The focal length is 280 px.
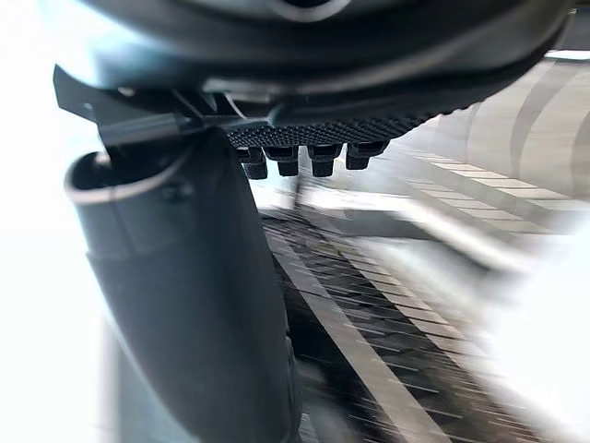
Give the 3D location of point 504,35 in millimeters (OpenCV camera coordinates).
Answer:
(31, -29, 42)

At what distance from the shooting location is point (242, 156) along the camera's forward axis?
11.6 centimetres

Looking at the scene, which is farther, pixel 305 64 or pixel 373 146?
pixel 373 146

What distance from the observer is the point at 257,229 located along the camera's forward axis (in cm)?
6.7

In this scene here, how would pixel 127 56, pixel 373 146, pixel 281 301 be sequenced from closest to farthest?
pixel 127 56, pixel 281 301, pixel 373 146

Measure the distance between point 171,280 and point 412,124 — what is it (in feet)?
0.211

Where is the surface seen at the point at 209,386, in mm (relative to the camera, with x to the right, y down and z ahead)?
(-19, 34, 60)

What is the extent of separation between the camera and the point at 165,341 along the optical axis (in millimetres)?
55

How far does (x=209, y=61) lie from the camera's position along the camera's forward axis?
0.143 feet

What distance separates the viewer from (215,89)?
0.159 ft

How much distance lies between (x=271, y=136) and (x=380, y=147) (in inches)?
1.80

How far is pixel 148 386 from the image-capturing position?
2.29 inches

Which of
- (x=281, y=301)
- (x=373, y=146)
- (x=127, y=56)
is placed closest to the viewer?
(x=127, y=56)

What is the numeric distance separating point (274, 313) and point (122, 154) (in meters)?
0.047

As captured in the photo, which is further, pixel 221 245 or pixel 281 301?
pixel 281 301

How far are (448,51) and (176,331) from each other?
0.223ft

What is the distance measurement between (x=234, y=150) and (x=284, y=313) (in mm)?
46

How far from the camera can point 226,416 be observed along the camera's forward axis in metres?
0.064

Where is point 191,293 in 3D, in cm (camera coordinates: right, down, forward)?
(-2.0, 1.3, 5.3)

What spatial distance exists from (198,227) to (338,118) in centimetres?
3.5

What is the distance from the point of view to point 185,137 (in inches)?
1.99

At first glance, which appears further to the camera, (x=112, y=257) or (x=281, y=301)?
(x=281, y=301)

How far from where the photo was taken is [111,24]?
0.041 metres
